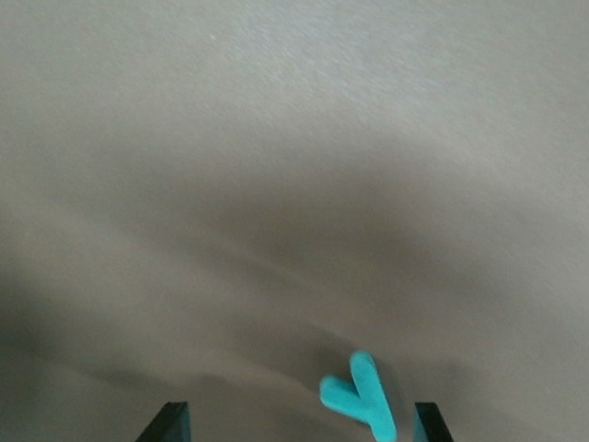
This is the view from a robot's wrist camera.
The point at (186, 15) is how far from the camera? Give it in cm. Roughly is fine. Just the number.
16

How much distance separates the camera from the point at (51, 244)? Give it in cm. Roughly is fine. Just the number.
18

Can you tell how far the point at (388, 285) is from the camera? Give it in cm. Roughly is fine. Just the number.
17

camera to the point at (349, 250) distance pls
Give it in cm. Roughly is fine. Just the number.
17

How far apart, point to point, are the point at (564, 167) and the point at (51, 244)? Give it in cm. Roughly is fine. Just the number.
18

